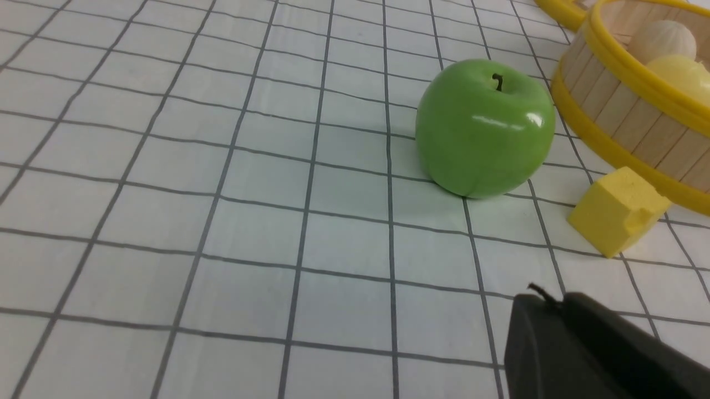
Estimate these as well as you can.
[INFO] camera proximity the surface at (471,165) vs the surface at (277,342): surface at (277,342)
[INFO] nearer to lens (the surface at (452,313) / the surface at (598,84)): surface at (452,313)
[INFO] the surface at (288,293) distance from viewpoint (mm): 234
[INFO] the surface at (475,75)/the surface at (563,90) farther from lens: surface at (563,90)
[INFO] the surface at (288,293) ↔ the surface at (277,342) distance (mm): 25
